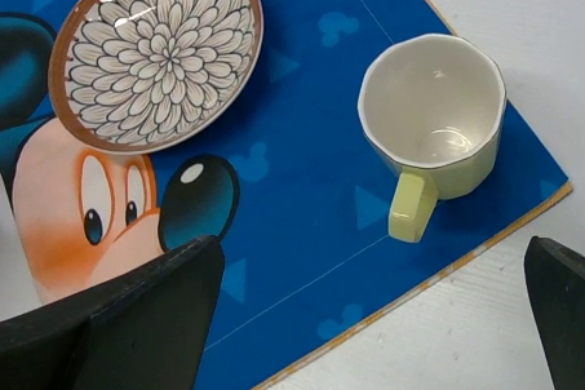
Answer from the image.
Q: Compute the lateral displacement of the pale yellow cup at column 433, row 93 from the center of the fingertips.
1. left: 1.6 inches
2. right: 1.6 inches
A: 2
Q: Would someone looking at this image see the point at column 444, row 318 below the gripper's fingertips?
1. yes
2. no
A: 1
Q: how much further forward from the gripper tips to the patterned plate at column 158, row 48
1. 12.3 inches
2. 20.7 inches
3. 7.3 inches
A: 1
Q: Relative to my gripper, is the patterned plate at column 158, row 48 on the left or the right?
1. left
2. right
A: 1
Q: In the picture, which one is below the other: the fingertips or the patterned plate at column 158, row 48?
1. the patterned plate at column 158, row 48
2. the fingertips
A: 2
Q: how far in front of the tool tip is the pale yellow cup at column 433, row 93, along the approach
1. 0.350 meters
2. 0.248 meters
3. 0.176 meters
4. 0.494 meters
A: 3
